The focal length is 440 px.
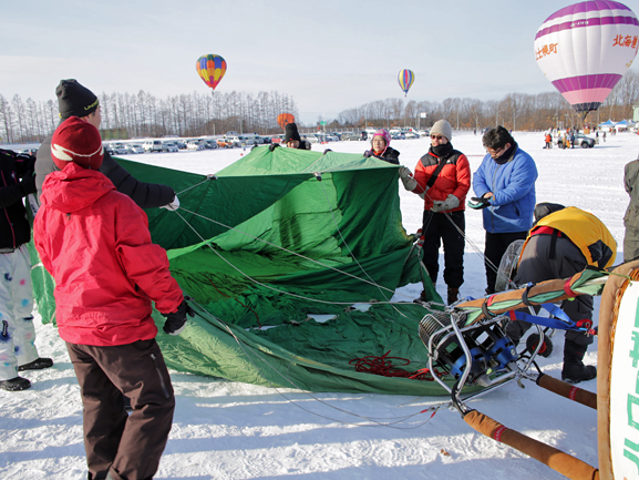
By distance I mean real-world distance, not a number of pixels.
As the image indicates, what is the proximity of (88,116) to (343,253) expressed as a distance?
2.70 meters

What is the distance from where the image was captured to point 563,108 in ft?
247

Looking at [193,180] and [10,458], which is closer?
[10,458]

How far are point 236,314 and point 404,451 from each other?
198 cm

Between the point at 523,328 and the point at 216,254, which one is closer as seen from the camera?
the point at 523,328

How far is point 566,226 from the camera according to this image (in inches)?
90.7

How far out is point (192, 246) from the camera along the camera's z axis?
397cm

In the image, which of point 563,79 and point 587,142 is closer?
point 563,79

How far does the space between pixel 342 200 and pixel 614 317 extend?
3.12m

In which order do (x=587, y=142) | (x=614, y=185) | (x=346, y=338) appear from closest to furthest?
(x=346, y=338), (x=614, y=185), (x=587, y=142)

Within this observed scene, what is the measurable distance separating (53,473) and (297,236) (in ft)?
9.96

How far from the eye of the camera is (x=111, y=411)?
1748 millimetres

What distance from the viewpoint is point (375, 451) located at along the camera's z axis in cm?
207

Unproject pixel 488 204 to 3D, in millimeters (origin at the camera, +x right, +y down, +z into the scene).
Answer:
(1444, -302, 3683)

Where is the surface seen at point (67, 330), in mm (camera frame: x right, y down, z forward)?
(-924, 333, 1625)

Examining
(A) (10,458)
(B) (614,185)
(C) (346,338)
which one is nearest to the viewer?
(A) (10,458)

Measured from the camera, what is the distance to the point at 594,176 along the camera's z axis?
11700 mm

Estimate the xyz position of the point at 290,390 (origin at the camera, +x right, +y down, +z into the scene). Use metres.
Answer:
(-0.17, 0.90, 2.62)

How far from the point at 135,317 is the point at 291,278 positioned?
2604 mm

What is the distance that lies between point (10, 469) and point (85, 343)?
0.97 meters

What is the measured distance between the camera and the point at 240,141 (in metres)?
41.6

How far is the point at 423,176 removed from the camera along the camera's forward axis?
4.06m

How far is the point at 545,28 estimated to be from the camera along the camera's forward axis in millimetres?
17015
